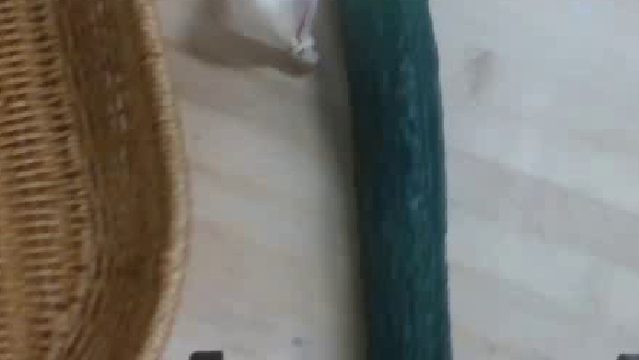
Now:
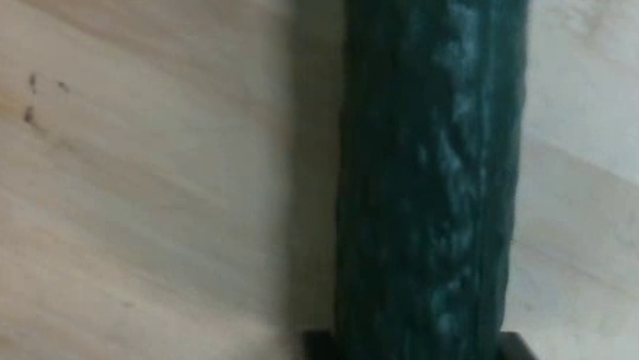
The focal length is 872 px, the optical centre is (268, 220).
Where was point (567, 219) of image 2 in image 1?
[475, 187]
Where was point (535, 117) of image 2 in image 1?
[451, 135]
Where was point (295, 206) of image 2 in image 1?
[328, 190]
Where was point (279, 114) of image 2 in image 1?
[315, 143]
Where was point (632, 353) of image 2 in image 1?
[521, 257]
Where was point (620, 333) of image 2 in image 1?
[513, 246]
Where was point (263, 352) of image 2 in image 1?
[317, 272]
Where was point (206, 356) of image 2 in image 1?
[285, 277]
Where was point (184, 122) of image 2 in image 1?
[264, 150]
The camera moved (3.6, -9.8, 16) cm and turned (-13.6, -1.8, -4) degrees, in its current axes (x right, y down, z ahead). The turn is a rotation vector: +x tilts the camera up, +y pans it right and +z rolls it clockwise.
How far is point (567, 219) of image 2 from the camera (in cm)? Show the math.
Match in image 1: (475, 187)
Lens distortion: small
Corrected for the turn = (475, 187) rotated by (13.6, 1.8, 4) degrees = (522, -11)
Parallax in y = -11 - 219 = -230 px
Pixels from centre = -11 - 220 = -231 px
Depth = (focal length × move down - pixels from centre × move ahead) / parallax = (872 × (-9.8) - (-231) × 16) / (-230) = (-8545.6 - (-3696)) / (-230) = -4849.6 / (-230) = 21.1 cm
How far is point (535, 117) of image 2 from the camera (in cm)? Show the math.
Match in image 1: (451, 135)
Lens distortion: small
Corrected for the turn = (451, 135) rotated by (13.6, 1.8, 4) degrees = (504, -69)
Parallax in y = -69 - 117 = -186 px
Pixels from centre = -69 - 220 = -289 px
Depth = (focal length × move down - pixels from centre × move ahead) / parallax = (872 × (-9.8) - (-289) × 16) / (-186) = (-8545.6 - (-4624)) / (-186) = -3921.6 / (-186) = 21.1 cm
